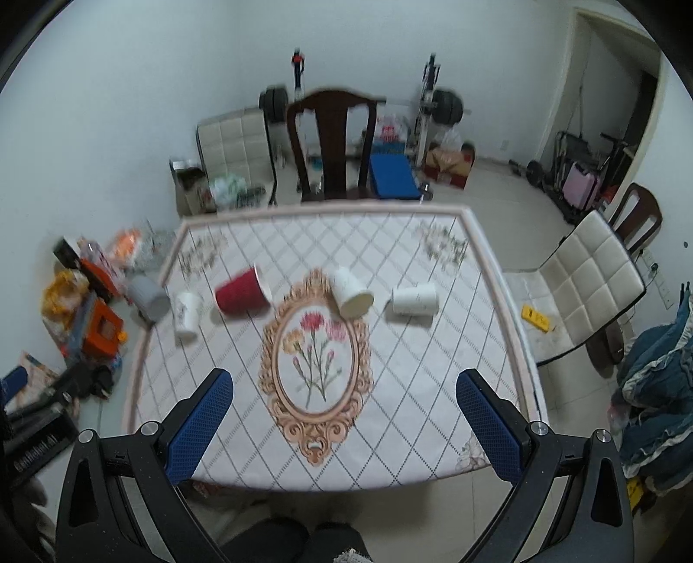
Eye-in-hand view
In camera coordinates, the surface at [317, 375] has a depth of 48 centimeters.
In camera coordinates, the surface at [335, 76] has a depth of 161 centimeters.
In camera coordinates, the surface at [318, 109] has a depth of 100 centimeters.
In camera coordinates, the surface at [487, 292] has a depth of 58 centimeters.
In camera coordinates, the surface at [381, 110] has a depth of 189 centimeters.
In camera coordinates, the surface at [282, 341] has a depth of 52 centimeters.
